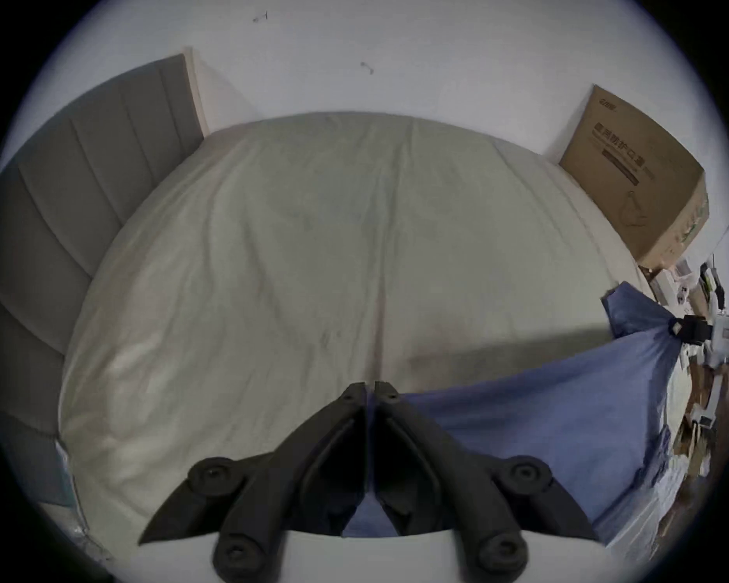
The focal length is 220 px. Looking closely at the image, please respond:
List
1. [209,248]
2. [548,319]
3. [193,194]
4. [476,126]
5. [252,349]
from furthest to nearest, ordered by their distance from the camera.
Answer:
[476,126]
[193,194]
[209,248]
[548,319]
[252,349]

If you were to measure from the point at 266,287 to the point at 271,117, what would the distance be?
0.73 meters

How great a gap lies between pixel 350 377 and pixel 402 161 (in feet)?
1.27

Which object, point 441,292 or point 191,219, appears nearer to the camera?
point 441,292

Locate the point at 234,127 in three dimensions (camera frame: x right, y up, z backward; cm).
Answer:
(-45.6, 57.4, -54.9)

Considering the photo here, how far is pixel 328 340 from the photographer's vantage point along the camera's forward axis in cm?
19.3

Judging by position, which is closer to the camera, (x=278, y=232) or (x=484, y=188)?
(x=278, y=232)

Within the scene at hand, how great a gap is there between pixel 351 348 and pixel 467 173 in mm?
410

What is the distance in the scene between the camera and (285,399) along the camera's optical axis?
0.536ft

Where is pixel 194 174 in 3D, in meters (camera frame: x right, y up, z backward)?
(-0.387, 0.268, -0.363)

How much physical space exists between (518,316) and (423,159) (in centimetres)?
34.9

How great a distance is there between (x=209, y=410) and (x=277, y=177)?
350mm

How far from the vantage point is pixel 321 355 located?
0.18 metres

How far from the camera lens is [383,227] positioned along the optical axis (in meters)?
0.27

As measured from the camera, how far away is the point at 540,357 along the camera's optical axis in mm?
190

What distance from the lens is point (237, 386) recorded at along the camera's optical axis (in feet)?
0.54

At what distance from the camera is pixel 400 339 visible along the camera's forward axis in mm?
198

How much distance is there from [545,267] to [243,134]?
796 mm

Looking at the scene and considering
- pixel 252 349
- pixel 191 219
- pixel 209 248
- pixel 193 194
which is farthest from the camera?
pixel 193 194

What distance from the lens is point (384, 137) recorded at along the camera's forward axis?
44.7cm

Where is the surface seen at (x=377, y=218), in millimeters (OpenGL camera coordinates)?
(17, 96, -280)

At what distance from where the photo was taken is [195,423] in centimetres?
14.0

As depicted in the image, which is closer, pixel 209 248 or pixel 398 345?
pixel 398 345
